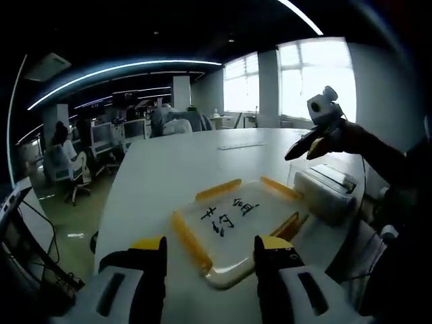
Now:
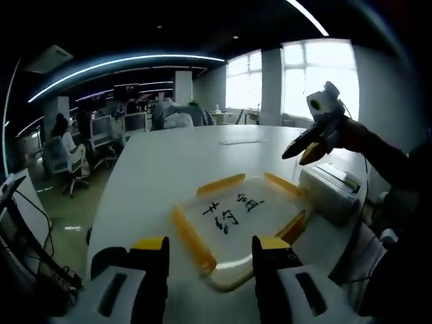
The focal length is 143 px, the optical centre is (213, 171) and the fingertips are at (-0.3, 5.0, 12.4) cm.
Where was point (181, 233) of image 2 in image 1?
[181, 238]
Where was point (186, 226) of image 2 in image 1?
[185, 232]
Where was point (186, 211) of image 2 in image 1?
[185, 216]
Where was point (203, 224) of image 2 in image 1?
[201, 228]
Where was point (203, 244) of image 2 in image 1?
[201, 247]
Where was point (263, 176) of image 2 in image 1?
[260, 180]
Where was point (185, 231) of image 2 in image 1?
[186, 237]
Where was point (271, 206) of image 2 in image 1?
[266, 209]
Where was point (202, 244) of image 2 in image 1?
[201, 248]
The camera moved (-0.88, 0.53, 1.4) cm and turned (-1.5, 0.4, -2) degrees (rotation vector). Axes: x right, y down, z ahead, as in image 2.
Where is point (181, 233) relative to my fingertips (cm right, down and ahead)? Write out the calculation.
In image 1: (181, 238)
Lens distortion: small
Corrected for the turn = (181, 238) rotated by (1.5, -0.4, 2) degrees = (178, 232)
Disparity in x = 178 − 181 = -3 px, too small to triangulate
Depth by eye ≈ 18.4 cm
Right of the camera ≈ -4.6 cm
Down from the camera ≈ 8.7 cm
From the fingertips = (right, down, depth) − fingertips = (-4.6, 8.7, 18.4) − (-0.3, 5.0, 12.4) = (-4.3, 3.7, 6.0) cm
Between the fingers? no
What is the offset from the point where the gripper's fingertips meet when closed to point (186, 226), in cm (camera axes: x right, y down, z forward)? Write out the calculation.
In image 1: (185, 232)
Lens distortion: small
Corrected for the turn = (185, 232) rotated by (1.5, -0.4, 2) degrees = (182, 227)
Disparity in x = 182 − 186 = -4 px, too small to triangulate
Depth by eye ≈ 17.2 cm
Right of the camera ≈ -3.6 cm
Down from the camera ≈ 7.2 cm
From the fingertips = (right, down, depth) − fingertips = (-3.6, 7.2, 17.2) − (-0.3, 5.0, 12.4) = (-3.3, 2.2, 4.8) cm
Between the fingers? no
